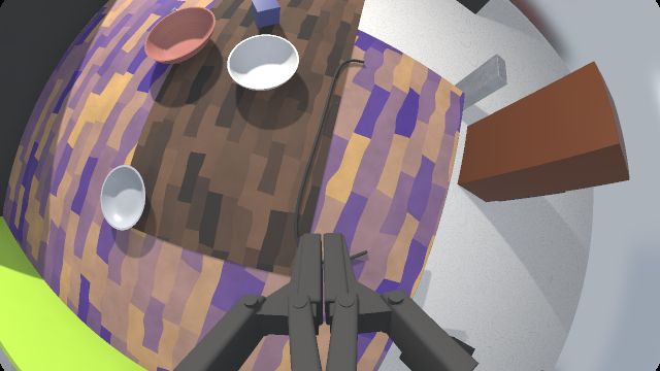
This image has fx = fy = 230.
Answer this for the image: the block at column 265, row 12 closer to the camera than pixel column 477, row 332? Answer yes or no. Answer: yes
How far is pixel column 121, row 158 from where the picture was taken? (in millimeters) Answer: The depth is 264 millimeters.
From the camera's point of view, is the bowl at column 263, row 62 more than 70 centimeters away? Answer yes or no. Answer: no
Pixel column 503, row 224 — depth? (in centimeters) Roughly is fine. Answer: I'd estimate 140 centimeters.
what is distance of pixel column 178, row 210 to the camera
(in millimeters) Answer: It's 278 millimeters away.
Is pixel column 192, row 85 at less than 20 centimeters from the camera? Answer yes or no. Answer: no
